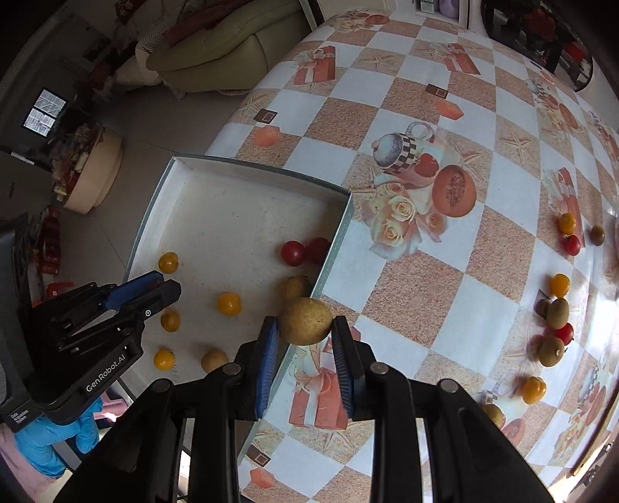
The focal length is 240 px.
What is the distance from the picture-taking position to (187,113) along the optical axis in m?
1.20

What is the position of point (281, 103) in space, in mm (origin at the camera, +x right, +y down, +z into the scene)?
(-27, -192, 237)

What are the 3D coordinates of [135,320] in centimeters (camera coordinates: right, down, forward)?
(-10.8, 3.6, 12.2)

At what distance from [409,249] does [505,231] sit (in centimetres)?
9.5

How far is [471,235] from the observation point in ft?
0.53

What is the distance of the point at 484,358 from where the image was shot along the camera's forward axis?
140 millimetres

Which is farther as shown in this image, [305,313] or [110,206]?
[110,206]

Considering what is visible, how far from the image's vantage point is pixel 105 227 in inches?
51.85

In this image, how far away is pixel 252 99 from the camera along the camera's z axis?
25.1cm

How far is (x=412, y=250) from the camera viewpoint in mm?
175

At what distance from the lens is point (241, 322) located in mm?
203

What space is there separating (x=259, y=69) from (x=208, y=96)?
65.7 cm

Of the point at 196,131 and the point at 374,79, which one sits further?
the point at 196,131

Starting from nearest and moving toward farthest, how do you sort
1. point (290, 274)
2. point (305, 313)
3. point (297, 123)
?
point (305, 313), point (290, 274), point (297, 123)

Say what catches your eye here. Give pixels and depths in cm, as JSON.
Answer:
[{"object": "brown round fruit", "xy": [306, 320], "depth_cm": 11.7}]

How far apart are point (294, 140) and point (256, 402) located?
0.24 metres

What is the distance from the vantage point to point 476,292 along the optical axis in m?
0.15

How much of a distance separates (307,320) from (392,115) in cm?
21.7
